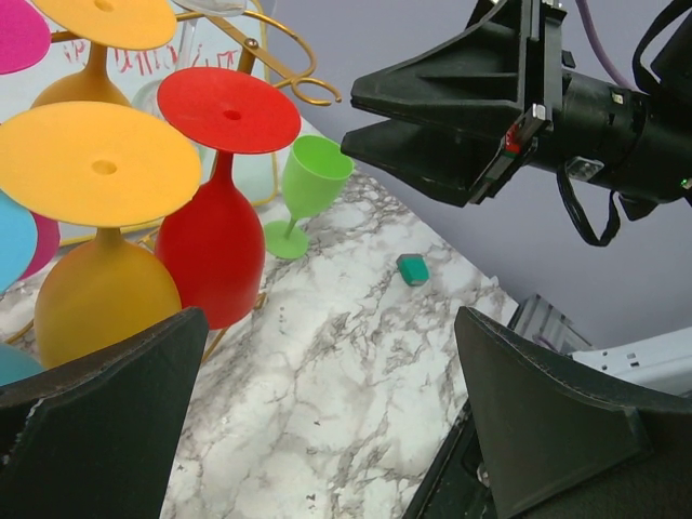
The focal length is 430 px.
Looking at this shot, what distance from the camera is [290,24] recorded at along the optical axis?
842mm

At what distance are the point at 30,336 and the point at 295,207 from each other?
1.064 ft

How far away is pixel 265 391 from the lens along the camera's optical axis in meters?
0.495

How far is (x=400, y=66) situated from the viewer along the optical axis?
213 millimetres

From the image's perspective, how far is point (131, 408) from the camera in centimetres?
9.8

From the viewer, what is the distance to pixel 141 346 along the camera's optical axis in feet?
0.344

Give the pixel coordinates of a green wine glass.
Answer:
(308, 189)

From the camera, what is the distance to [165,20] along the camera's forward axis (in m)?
0.248

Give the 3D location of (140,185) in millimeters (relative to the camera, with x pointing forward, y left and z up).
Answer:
(170, 85, 32)

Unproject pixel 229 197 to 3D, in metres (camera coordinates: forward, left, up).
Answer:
(0.273, 0.077, 0.044)

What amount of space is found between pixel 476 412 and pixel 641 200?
21.4 centimetres

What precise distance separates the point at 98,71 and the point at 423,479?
0.515m

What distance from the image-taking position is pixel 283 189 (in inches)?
22.12

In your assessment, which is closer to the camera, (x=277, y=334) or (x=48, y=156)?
(x=48, y=156)

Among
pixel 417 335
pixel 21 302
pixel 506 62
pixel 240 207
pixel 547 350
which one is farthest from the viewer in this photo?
pixel 417 335

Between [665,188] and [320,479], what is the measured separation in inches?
16.26

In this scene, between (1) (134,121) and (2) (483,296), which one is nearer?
(1) (134,121)

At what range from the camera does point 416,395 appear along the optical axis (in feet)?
1.894

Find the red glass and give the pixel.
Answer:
(213, 249)
